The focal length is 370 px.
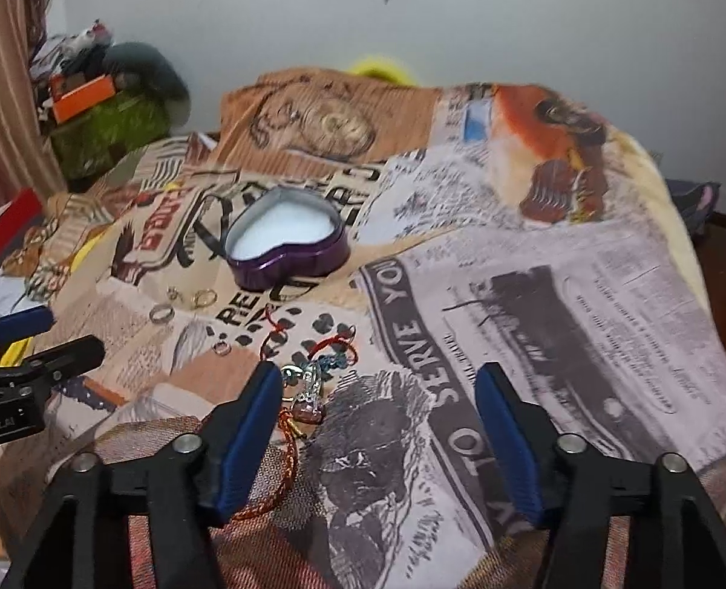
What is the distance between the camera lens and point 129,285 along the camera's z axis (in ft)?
0.974

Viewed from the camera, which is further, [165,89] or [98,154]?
[165,89]

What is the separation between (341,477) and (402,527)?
3.4cm

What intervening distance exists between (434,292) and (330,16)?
137.7 cm

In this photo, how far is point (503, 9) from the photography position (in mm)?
969

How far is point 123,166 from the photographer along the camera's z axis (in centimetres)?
97.1

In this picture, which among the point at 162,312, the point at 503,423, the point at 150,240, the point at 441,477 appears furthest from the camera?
the point at 150,240

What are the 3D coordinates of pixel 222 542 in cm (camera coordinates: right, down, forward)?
(-5.3, 9.4, 11.1)

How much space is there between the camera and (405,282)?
0.237 meters

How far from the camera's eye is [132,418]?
16.2cm

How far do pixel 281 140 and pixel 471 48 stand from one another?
1.002 m

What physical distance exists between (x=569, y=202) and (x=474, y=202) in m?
0.185

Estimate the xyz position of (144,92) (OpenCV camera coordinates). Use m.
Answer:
(-0.996, -0.896, 1.294)

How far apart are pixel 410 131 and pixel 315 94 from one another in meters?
0.186

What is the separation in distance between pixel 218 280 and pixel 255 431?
24.7 centimetres

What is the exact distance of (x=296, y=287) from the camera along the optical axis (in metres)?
0.296

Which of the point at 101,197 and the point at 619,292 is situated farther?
the point at 101,197

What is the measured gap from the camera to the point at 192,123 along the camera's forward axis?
1549mm

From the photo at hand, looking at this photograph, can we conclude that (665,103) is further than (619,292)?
Yes

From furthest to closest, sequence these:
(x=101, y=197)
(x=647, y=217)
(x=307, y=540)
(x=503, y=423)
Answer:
(x=101, y=197)
(x=647, y=217)
(x=307, y=540)
(x=503, y=423)

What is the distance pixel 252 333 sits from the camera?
21.4cm

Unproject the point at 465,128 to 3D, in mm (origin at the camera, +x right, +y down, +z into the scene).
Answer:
(194, -315, 641)

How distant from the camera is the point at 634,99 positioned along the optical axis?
1.042 m
